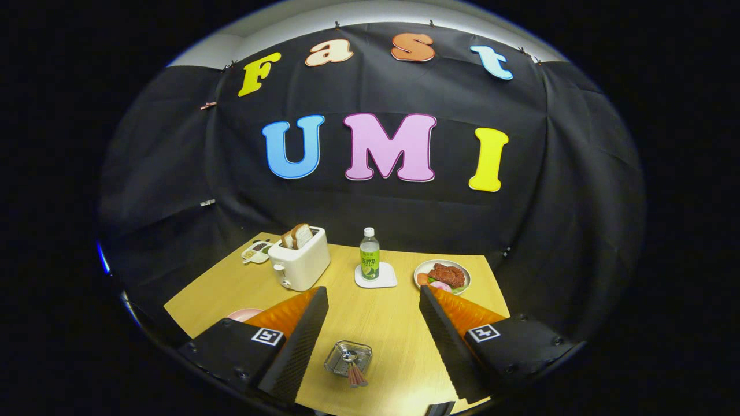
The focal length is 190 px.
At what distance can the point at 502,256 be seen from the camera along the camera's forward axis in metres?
0.840

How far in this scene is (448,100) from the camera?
0.583 metres

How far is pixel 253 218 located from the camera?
0.984m

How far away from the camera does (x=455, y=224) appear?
0.804 metres

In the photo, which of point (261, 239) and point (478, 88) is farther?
point (261, 239)

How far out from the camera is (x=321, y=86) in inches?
24.57

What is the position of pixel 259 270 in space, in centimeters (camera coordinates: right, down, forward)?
(-48.7, 26.7, 66.6)

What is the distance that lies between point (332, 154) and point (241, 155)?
0.582 m

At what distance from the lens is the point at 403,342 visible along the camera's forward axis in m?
0.370

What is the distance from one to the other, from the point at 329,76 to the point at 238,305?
43.40 inches

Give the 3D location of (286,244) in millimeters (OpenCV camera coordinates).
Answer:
(-296, 109, 580)

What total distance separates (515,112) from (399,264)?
93.2cm

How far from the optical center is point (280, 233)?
99.2 centimetres

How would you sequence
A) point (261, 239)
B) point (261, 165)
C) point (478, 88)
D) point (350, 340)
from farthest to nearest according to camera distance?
1. point (261, 239)
2. point (261, 165)
3. point (478, 88)
4. point (350, 340)

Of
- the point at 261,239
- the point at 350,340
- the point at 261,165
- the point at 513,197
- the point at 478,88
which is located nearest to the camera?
the point at 350,340

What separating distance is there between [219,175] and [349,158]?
88.9cm

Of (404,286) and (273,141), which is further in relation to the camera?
(273,141)

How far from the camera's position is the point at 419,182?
752 mm

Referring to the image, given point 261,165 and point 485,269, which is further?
point 261,165

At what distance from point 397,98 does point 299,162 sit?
534mm

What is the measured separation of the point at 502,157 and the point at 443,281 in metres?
0.629

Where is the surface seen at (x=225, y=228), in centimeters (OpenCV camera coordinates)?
(-100.3, 9.9, 98.4)

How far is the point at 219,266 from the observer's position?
64.5cm
